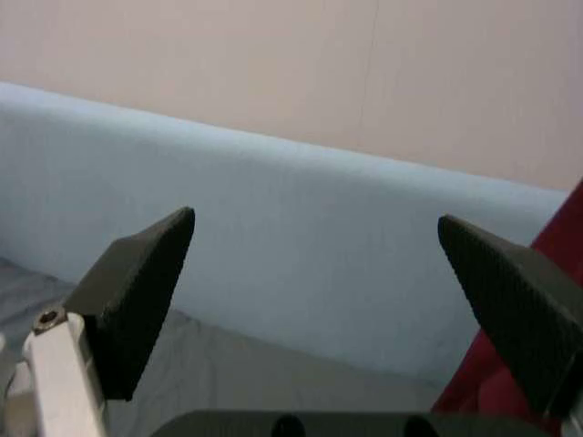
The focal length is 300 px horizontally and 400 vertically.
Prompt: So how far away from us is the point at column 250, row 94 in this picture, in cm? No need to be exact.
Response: Approximately 82 cm.

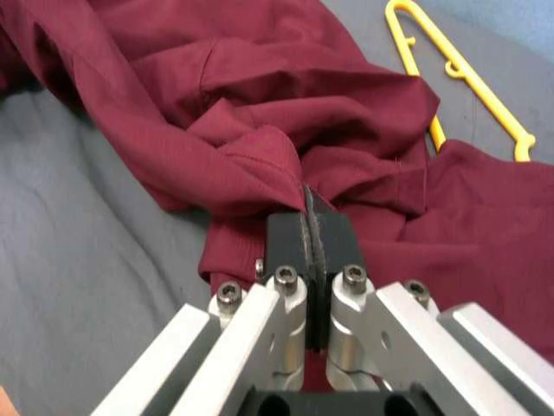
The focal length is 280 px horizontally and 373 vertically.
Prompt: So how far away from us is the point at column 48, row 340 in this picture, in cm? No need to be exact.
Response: Approximately 19 cm.

